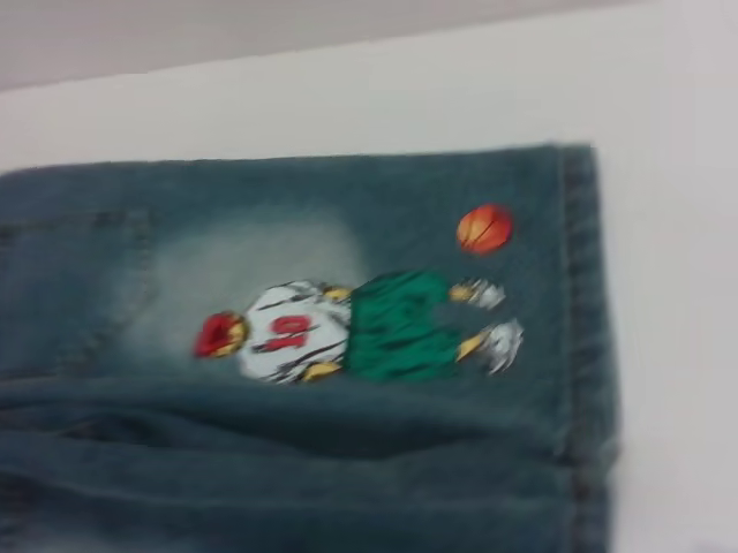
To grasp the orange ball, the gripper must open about 2.8 centimetres.
